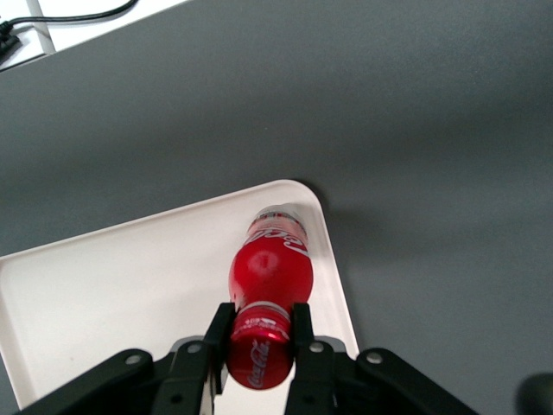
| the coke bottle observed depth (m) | 0.173 |
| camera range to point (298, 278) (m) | 0.175 |
